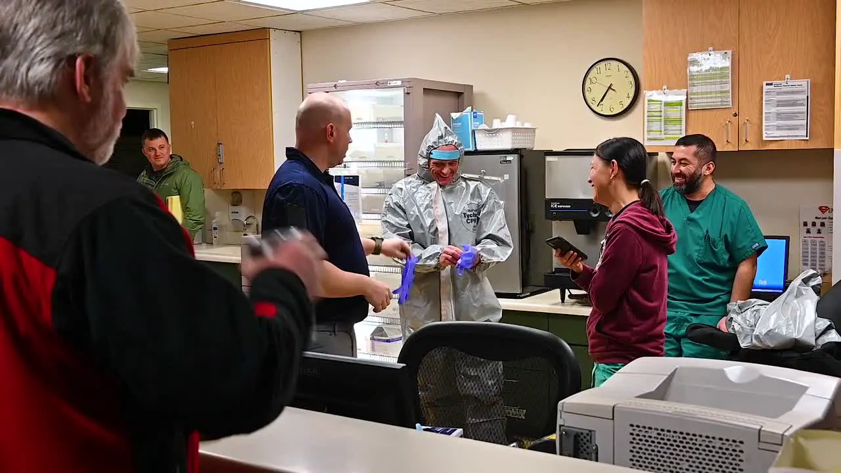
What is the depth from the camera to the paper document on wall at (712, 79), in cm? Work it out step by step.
Edges: (710, 48), (710, 109)
Physical size across the line of sight ≈ 30.1 cm
Size in the image = 109 − 48 = 61 px
Focal length ≈ 820 px
Depth = focal length × physical size ÷ size in the image = 820 × 30.1 ÷ 61 = 404.6 cm
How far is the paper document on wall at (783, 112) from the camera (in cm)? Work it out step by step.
Edges: (786, 75), (786, 140)
Physical size across the line of sight ≈ 30.5 cm
Size in the image = 140 − 75 = 65 px
Depth = focal length × physical size ÷ size in the image = 820 × 30.5 ÷ 65 = 384.8 cm
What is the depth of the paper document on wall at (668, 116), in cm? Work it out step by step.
Edges: (665, 87), (665, 145)
Physical size across the line of sight ≈ 29.9 cm
Size in the image = 145 − 87 = 58 px
Depth = focal length × physical size ÷ size in the image = 820 × 29.9 ÷ 58 = 422.7 cm
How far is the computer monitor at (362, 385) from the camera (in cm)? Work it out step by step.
Edges: (298, 377), (417, 398)
Physical size across the line of sight ≈ 23.3 cm
Size in the image = √((417 − 298)² + (398 − 377)²) = 121 px
Depth = focal length × physical size ÷ size in the image = 820 × 23.3 ÷ 121 = 157.9 cm
